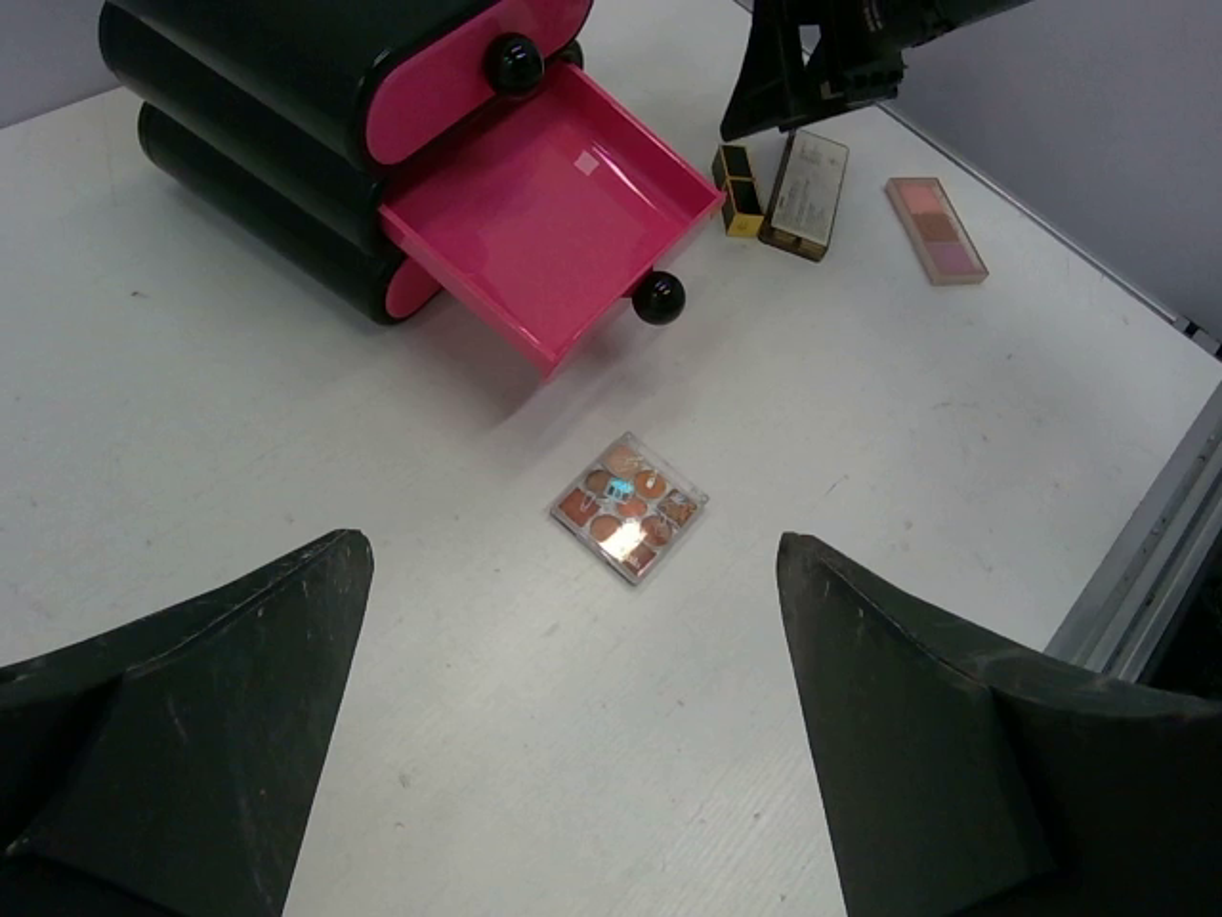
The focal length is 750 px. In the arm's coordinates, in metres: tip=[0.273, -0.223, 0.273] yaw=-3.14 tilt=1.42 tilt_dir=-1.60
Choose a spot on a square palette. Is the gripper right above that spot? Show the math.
Square palette: at (629, 509)
Where the gripper would land: (494, 760)
Gap right in the picture ~ 0.067 m
Gap up in the picture ~ 0.140 m
Picture right, in the arm's axes = (cos(yaw), sin(yaw)) = (cos(-3.14), sin(-3.14)) = (-1.000, -0.002)
Picture up, in the arm's axes = (-sin(yaw), cos(yaw)) = (0.002, -1.000)
Move = gap right * picture right + gap up * picture up = 0.067 * (-1.000, -0.002) + 0.140 * (0.002, -1.000) = (-0.067, -0.140) m
New position = tip + move = (0.273, -0.223) + (-0.067, -0.140) = (0.206, -0.363) m
Distance to move = sqrt((-0.067)**2 + (-0.140)**2) = 0.155 m
Lined up (within 0.02 m)? 0.155 >= 0.02, so no
